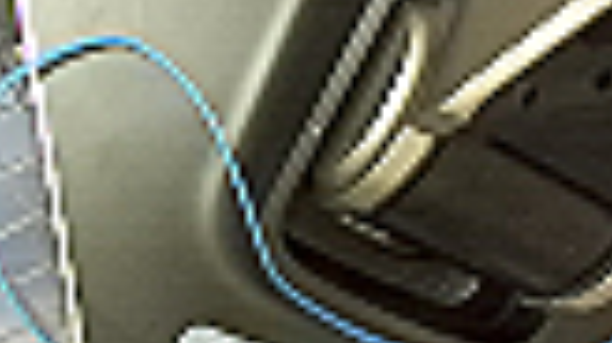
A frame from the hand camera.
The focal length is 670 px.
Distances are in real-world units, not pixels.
Q: How far from point (182, 264) is point (190, 219)?
A: Somewhere around 27 millimeters.
Q: Find the distance between point (212, 115) and the camera.
A: Maybe 381 millimeters.
Q: What's the distance to point (190, 219) from the camera position?
A: About 385 millimeters.
Q: What's the range from the camera to point (406, 167)?
A: The depth is 332 millimeters.
Q: Find the depth of point (354, 287).
A: Approximately 414 millimeters.
Q: How far does point (190, 93) lie from the point of view of this shot?
A: Point (190, 93) sits about 376 millimeters away.
